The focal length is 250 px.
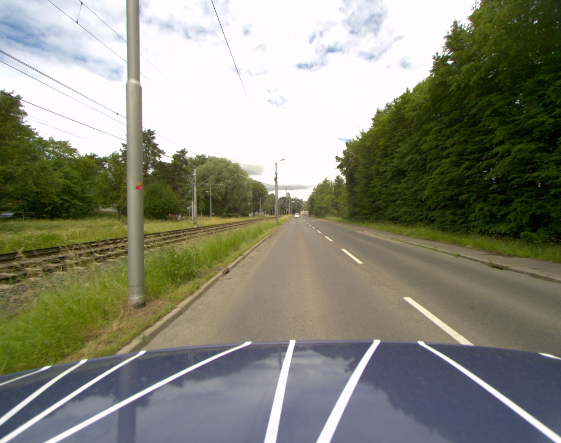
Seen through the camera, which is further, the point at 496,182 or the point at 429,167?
the point at 429,167

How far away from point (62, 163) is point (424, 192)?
155ft

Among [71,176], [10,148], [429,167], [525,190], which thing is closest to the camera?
[525,190]

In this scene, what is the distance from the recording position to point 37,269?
8.57 meters

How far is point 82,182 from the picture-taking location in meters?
39.8

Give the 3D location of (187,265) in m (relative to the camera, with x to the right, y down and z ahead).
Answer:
(-2.20, 1.05, 6.13)

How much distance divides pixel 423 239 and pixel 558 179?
6.70 metres

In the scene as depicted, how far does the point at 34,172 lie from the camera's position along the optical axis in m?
22.1

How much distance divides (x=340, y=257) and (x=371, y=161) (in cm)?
2390

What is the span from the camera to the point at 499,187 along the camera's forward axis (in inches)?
430

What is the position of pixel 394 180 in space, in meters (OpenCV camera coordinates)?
(10.96, -3.91, 23.26)

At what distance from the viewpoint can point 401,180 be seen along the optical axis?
21.7 meters

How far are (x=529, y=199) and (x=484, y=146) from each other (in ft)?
10.5

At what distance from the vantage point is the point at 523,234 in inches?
404

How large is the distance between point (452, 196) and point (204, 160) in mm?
72778

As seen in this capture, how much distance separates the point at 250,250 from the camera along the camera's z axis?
1118 cm

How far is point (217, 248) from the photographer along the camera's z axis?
29.3 ft

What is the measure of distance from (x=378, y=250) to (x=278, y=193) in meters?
24.6

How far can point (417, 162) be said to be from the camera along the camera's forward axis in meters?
18.2

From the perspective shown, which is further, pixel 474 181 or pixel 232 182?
pixel 232 182

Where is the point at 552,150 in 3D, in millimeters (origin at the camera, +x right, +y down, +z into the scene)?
(10727, -2784, 9209)

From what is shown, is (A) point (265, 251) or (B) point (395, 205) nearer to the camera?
(A) point (265, 251)

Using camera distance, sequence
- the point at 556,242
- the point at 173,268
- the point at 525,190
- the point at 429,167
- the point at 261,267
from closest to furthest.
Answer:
the point at 173,268 < the point at 261,267 < the point at 556,242 < the point at 525,190 < the point at 429,167
